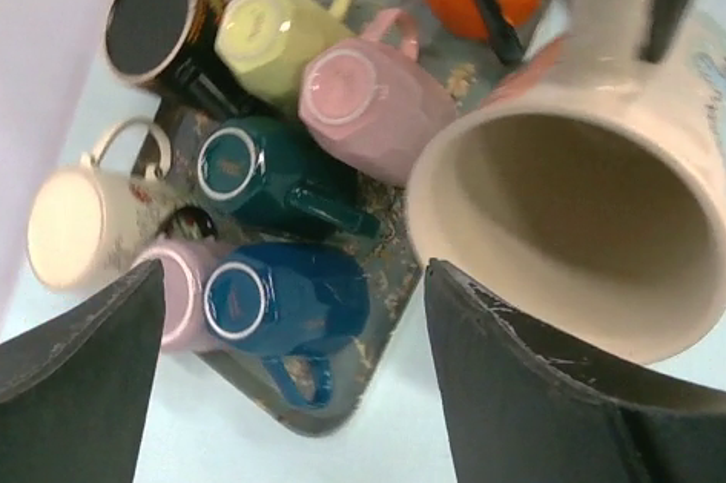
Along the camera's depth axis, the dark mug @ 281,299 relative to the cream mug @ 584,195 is farther.
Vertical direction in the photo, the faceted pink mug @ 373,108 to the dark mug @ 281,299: down.
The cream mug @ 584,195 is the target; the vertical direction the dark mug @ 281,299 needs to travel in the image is up.
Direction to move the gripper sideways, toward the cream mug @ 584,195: right.
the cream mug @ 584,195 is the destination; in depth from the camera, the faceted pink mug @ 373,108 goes closer
